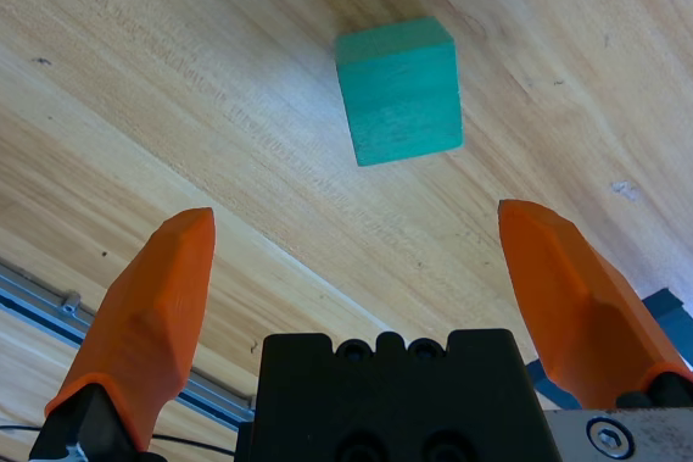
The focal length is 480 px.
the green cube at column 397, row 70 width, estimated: 3.9cm.
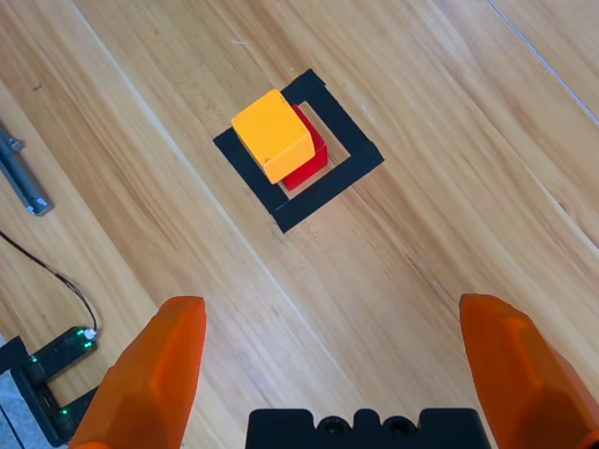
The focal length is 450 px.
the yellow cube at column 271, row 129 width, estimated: 3.9cm.
